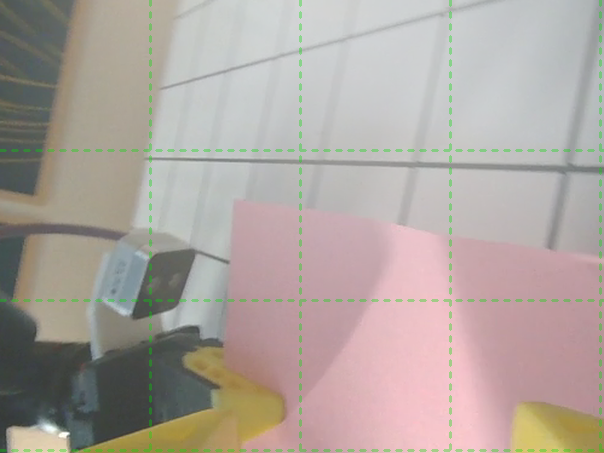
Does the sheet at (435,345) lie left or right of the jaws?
Right.
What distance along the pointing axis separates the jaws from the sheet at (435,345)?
99 mm.
